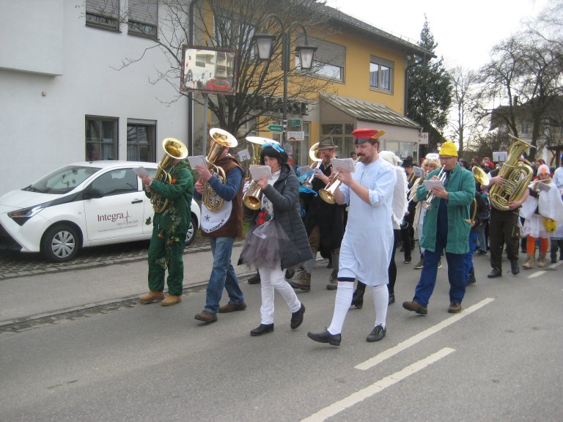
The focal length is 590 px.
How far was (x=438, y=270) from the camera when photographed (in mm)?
9742

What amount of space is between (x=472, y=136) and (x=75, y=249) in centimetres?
4309

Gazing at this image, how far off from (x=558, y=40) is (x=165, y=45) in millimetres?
23761

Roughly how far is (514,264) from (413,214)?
229 centimetres

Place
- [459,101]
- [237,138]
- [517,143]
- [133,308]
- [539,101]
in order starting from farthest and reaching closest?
[459,101] → [539,101] → [237,138] → [517,143] → [133,308]

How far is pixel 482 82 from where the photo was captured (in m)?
36.9

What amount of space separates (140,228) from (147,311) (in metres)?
3.75

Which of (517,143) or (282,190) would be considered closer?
(282,190)

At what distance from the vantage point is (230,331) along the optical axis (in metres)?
5.96

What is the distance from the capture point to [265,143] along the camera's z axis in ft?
18.8

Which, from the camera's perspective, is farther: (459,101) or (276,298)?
(459,101)

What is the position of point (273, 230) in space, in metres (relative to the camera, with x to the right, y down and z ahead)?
(-0.08, 0.18, 5.57)

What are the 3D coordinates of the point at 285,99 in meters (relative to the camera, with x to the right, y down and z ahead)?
(0.09, -2.63, 13.79)

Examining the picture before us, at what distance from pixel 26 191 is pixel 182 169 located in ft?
14.7

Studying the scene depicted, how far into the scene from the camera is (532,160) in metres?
38.6

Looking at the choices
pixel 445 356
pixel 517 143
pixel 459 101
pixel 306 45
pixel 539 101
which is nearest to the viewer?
pixel 445 356

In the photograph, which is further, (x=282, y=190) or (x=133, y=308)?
(x=133, y=308)

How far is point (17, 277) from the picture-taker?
830cm

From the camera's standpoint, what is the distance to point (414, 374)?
15.5 ft

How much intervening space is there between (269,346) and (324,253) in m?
3.24

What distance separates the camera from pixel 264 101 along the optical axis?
16062 mm

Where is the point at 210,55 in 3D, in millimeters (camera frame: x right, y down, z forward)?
(-1257, -2768, 10414)

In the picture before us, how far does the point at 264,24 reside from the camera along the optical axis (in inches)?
573
